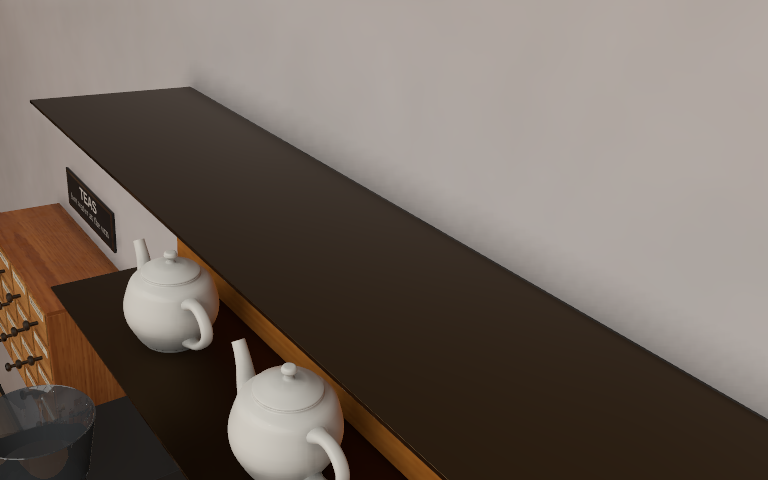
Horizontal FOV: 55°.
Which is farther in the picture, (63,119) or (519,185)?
(63,119)

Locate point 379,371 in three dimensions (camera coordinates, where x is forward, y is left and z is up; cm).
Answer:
(48.9, 0.3, -8.8)

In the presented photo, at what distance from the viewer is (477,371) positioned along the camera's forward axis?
500 mm

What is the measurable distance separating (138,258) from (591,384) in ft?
2.27

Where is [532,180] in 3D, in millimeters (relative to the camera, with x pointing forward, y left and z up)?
(600, -122, 49)

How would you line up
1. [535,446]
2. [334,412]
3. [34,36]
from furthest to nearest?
[34,36] → [334,412] → [535,446]

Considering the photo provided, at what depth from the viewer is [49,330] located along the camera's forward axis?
135.9cm

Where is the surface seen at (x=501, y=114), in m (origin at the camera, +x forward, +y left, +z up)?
(0.612, -0.098, 0.105)

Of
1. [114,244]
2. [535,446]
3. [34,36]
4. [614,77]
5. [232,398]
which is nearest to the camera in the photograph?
[535,446]

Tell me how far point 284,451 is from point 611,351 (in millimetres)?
334

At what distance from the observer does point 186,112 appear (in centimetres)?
95.4

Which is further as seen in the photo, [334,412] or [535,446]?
[334,412]

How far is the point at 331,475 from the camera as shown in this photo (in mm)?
777

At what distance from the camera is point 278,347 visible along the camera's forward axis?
0.96m

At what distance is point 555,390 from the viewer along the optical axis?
48.9 centimetres

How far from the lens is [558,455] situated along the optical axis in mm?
432

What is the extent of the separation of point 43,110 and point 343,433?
0.54m

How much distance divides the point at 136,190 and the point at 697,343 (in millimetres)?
517

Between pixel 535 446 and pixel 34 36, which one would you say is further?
pixel 34 36

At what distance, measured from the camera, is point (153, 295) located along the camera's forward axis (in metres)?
0.89

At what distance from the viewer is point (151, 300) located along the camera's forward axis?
89.3 centimetres

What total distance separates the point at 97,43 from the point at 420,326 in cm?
105.1

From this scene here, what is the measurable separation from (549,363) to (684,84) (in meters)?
0.21
